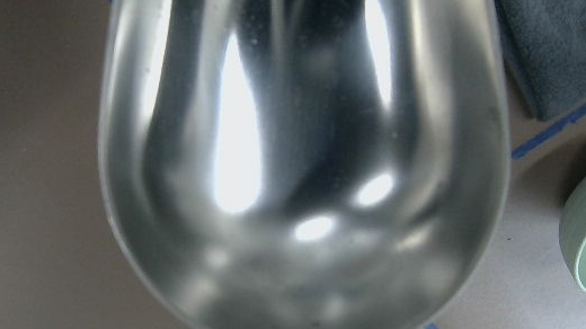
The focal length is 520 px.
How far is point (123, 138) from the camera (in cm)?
13.8
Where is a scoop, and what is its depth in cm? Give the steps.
Location: (303, 131)
Endpoints: (104, 197), (503, 197)
Apparent size = 503 - 104 = 399 px
Actual size ≈ 11.0 cm
Distance from the camera = focal length * actual size / apparent size = 520 * 11.0 / 399 = 14.3 cm
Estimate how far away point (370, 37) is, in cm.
13.4
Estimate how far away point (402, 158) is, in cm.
13.3
